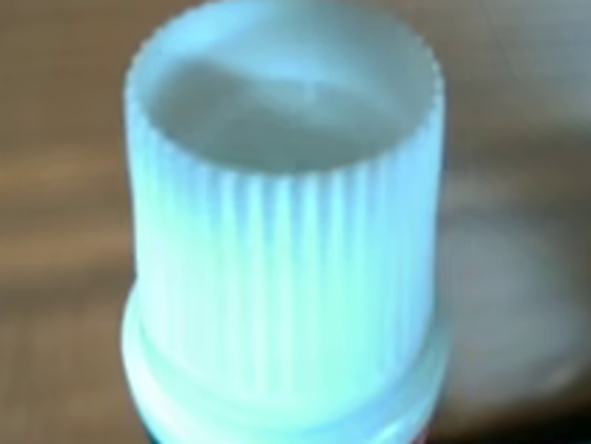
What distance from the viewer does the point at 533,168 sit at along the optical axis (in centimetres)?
27.6

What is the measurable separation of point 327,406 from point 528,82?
0.721 feet

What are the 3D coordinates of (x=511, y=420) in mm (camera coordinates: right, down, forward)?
(78, 71, 325)

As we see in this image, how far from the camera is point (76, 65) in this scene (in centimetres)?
22.3

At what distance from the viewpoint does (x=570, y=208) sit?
0.287 m

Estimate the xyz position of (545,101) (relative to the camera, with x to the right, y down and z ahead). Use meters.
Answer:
(0.073, -0.035, 0.266)

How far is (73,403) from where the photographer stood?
27.0cm

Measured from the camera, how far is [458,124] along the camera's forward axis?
0.261 metres

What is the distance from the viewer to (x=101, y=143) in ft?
0.767

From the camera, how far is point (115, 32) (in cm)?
22.2

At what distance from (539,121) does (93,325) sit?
14.3cm

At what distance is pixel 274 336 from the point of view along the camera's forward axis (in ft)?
0.180

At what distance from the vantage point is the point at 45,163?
0.763ft

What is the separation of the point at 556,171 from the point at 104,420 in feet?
0.518

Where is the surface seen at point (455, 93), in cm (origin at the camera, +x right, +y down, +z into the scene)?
(4.5, -3.6, 25.7)
